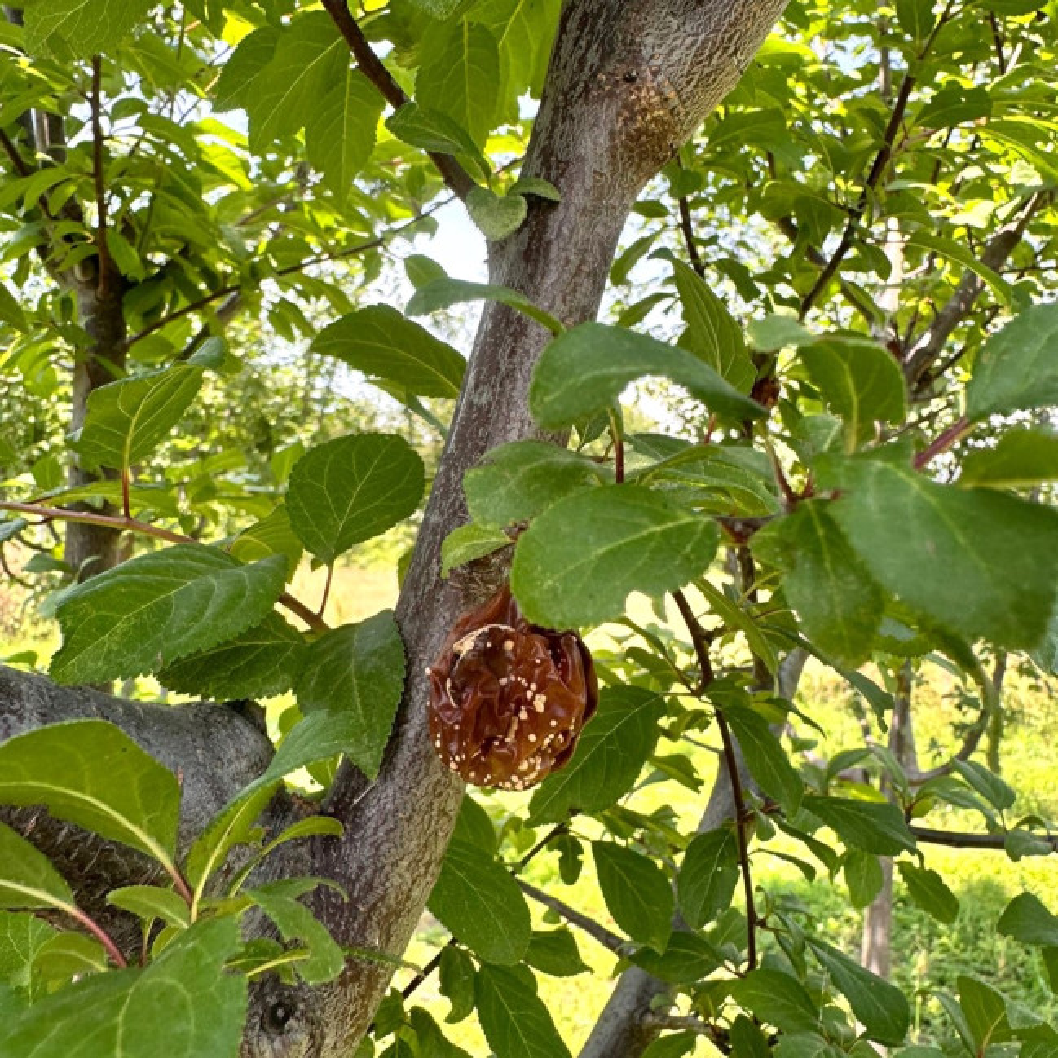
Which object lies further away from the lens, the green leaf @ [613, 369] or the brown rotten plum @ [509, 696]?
the brown rotten plum

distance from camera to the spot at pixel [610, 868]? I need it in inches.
roughly 21.2 inches

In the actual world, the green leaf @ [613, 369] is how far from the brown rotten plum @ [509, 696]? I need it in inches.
roughly 4.7 inches

